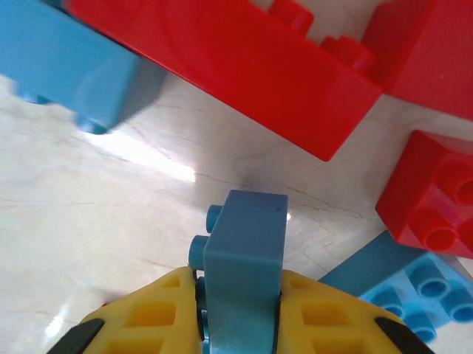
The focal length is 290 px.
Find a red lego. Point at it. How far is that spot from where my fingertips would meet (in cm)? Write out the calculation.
Where the fingertips would meet: at (237, 287), depth ≈ 9.3 cm
Red lego: at (424, 206), depth ≈ 8.3 cm
Forward = object depth - fingertip depth = 8.3 - 9.3 = -1.0 cm
Right of the fingertips ≈ 5.4 cm
Down from the fingertips ≈ -2.7 cm
Distance = sqrt(forward^2 + right^2 + down^2) = sqrt((-1.0)^2 + 5.4^2 + (-2.7)^2) = 6.1 cm
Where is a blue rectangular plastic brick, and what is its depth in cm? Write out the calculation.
Position in the image: (244, 250)
Edges: (204, 270), (280, 277)
Size in pixels = sqrt((280 - 204)^2 + (277 - 270)^2) = 76 px
Physical size ≈ 2.0 cm
Depth = focal length * physical size / size in pixels = 290 * 2.0 / 76 = 7.6 cm
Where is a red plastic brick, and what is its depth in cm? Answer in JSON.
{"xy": [419, 40], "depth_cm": 5.4}
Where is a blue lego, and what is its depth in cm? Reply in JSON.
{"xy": [60, 62], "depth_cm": 6.2}
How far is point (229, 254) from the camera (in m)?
0.073
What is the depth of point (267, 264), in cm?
7.1
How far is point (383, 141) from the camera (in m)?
0.094
